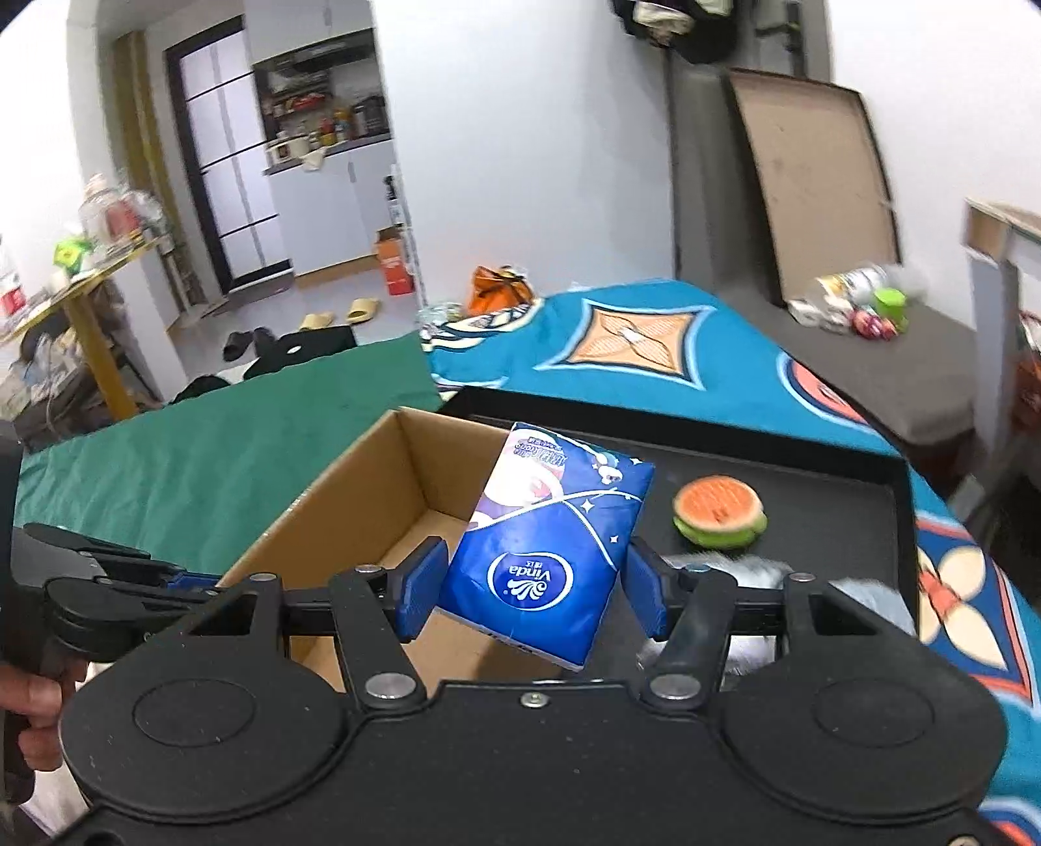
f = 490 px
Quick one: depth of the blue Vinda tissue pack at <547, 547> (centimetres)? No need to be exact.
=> about 12 centimetres
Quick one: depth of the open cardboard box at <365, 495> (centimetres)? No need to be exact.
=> about 32 centimetres
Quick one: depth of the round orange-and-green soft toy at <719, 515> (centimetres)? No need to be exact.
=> about 30 centimetres
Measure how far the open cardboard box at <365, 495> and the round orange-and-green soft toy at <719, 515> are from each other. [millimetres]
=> about 239 millimetres
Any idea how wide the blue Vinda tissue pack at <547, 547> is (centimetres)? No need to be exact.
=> about 4 centimetres
